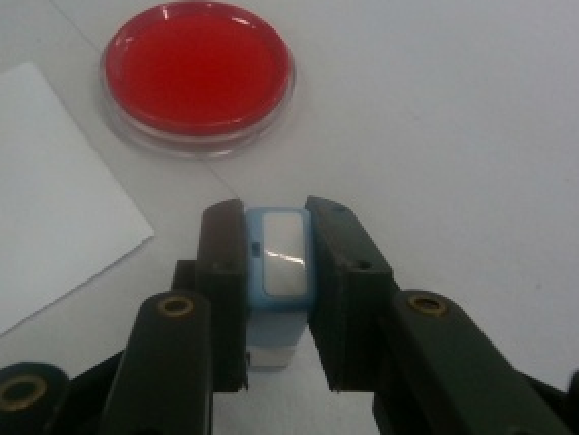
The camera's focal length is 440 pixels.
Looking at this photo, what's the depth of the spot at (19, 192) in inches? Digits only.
6.0
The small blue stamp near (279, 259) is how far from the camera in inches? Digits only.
3.5
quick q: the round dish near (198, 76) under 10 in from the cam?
yep
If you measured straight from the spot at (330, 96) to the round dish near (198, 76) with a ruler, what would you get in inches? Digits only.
2.3
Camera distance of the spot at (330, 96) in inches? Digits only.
7.8
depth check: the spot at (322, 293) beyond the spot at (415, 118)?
nope
